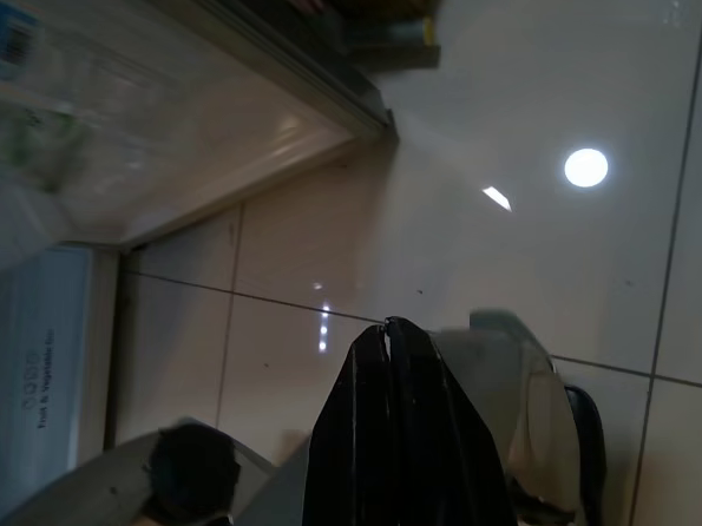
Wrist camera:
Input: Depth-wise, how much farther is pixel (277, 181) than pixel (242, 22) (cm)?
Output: Roughly 33.3cm farther from the camera.
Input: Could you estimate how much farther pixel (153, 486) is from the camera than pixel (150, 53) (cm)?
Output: 7.5cm.
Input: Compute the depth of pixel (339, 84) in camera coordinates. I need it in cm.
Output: Close to 51.2cm.
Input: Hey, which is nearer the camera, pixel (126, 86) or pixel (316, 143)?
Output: Pixel (126, 86) is the nearer one.
